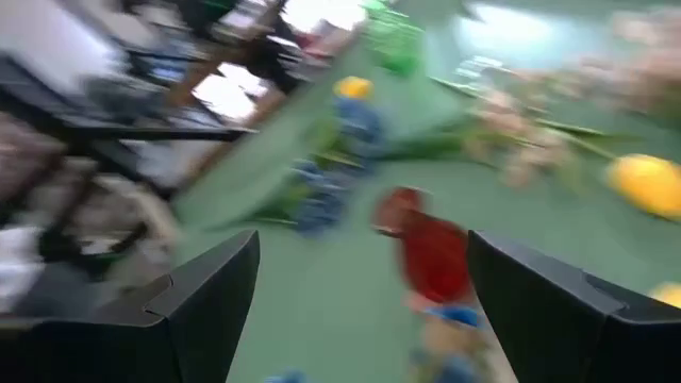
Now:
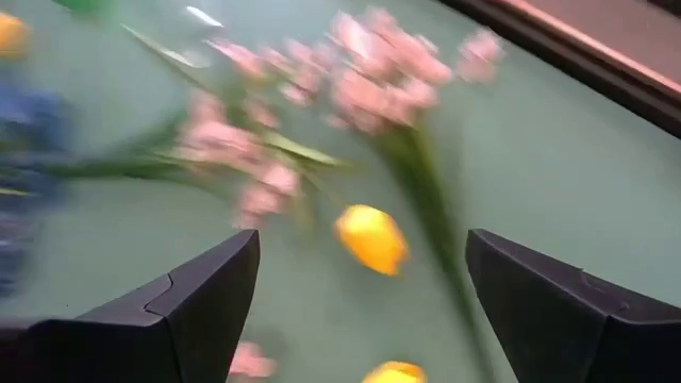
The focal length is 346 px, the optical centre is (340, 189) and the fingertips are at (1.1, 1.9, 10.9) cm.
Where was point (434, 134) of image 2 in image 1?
out of view
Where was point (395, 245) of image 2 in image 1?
out of view
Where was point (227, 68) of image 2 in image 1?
[503, 86]
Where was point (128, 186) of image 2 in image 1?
[414, 162]
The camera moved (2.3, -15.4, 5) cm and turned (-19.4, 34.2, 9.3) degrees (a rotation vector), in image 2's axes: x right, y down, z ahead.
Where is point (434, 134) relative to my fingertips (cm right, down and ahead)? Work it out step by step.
Match in image 1: out of view, so can't triangulate
Depth by eye ≈ 27.2 cm
Right of the camera = (x - centre x) × depth / focal length = (434 - 340) × 27.2 / 346 = 7.4 cm
Down from the camera = (y - centre y) × depth / focal length = (134 - 189) × 27.2 / 346 = -4.3 cm
Offset = (right, down, depth) - fingertips = (7.4, -4.3, 27.2) - (1.1, 1.9, 10.9) = (6.3, -6.2, 16.3) cm
Is that point where the fingertips would close? no
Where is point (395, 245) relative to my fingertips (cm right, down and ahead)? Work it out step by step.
Match in image 1: out of view, so can't triangulate
Depth by eye ≈ 23.9 cm
Right of the camera = (x - centre x) × depth / focal length = (395 - 340) × 23.9 / 346 = 3.8 cm
Down from the camera = (y - centre y) × depth / focal length = (245 - 189) × 23.9 / 346 = 3.9 cm
Offset = (right, down, depth) - fingertips = (3.8, 3.9, 23.9) - (1.1, 1.9, 10.9) = (2.7, 2.0, 13.0) cm
Is that point where the fingertips would close? no
